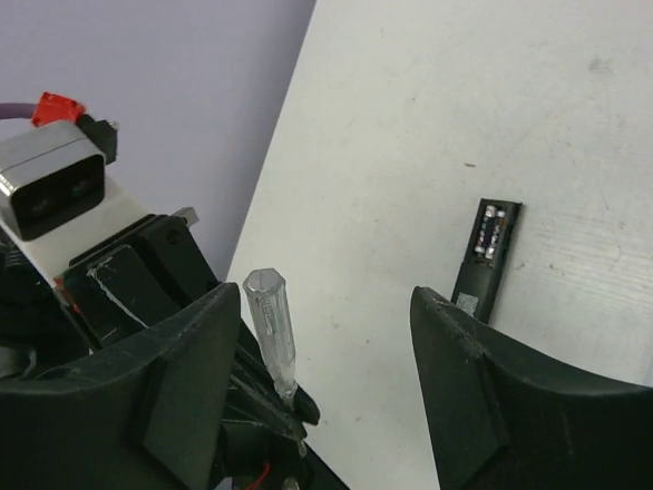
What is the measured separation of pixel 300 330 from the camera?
0.560 m

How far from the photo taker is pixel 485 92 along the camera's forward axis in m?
0.423

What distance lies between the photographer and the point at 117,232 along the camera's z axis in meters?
0.223

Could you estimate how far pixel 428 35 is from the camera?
0.500 metres

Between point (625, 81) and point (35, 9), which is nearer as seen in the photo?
point (625, 81)

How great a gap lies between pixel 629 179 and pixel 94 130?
0.343m

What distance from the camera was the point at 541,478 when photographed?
2.49 inches

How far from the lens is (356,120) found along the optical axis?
1.857 ft

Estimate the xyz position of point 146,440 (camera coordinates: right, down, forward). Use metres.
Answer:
(-0.031, 0.034, 0.076)

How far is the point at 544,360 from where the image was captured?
3.30 inches

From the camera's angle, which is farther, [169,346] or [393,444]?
[393,444]

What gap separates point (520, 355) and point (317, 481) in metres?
0.458

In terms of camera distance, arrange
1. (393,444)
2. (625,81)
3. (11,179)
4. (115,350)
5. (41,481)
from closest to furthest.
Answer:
(41,481), (115,350), (11,179), (625,81), (393,444)

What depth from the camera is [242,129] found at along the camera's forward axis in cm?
75.3

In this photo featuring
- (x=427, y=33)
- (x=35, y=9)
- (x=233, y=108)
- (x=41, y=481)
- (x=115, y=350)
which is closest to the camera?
(x=41, y=481)

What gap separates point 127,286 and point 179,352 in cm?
12.4

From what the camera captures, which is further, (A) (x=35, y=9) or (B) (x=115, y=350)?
(A) (x=35, y=9)

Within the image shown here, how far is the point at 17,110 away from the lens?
21.3 centimetres

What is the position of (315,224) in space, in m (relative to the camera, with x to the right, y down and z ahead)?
(-0.014, -0.027, 0.583)

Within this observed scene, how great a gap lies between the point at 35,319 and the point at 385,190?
0.352 metres

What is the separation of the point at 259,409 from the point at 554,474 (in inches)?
6.50

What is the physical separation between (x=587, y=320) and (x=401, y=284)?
17.8 cm

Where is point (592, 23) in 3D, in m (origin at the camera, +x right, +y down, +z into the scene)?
(0.221, -0.184, 0.356)
